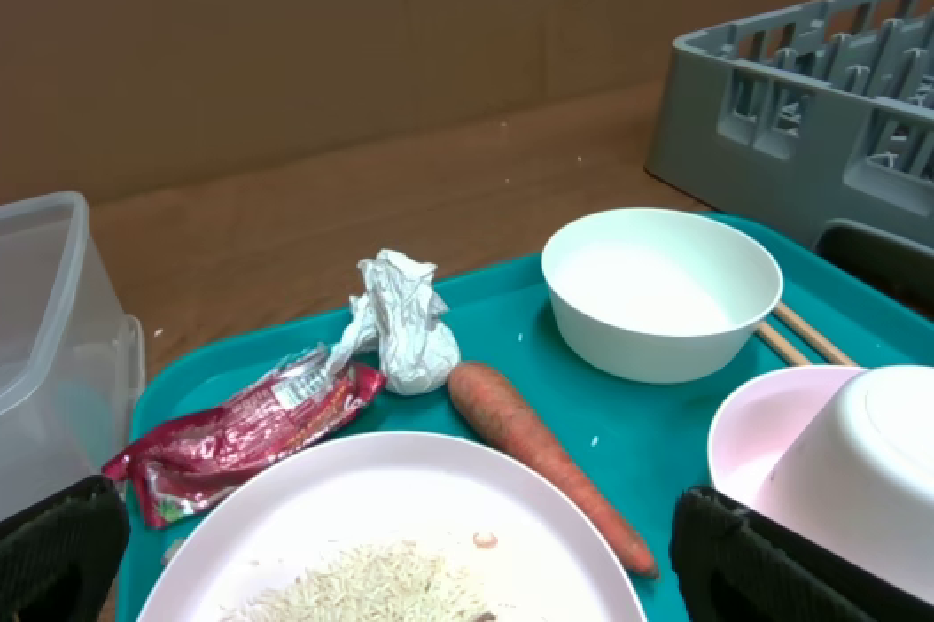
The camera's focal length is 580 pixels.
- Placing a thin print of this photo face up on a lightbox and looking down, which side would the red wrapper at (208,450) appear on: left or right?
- Left.
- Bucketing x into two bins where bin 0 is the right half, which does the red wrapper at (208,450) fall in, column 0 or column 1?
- Column 1.
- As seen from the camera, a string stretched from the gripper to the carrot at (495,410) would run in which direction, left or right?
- Right.
